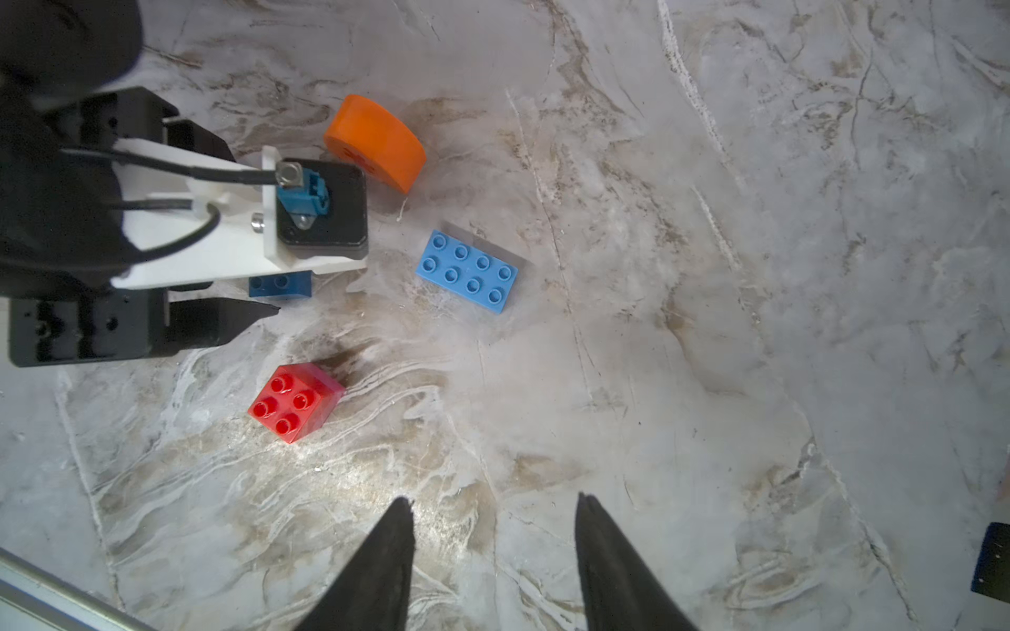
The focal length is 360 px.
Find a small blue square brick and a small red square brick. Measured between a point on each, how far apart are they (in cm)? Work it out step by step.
Small blue square brick: at (464, 270), depth ≈ 24.1 cm
Small red square brick: at (292, 406), depth ≈ 20.7 cm
Difference in the image plane ≈ 12.4 cm
Depth difference = 24.1 - 20.7 = 3.4 cm
Distance = √(difference in the image plane² + depth difference²) = √(12.4² + 3.4²) = 12.9 cm
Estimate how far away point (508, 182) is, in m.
0.268
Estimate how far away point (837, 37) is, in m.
0.290
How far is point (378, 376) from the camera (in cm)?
25.2
